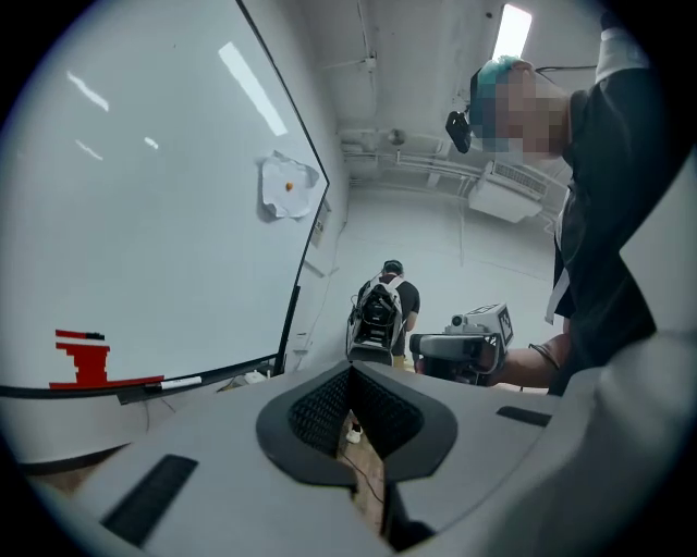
| depth of the spot at (269, 264) | 54 cm |
| the spot at (343, 156) depth estimate | 186 cm |
| the spot at (320, 327) z-depth | 205 cm |
| closest to lens, the spot at (381, 176) or the spot at (442, 317) | the spot at (442, 317) |
| real distance the spot at (343, 156) to the spot at (317, 161) | 164 cm |
| the spot at (272, 254) ↔ the spot at (269, 264) distance | 4 cm |
| the spot at (272, 254) distance to camera | 54 cm |
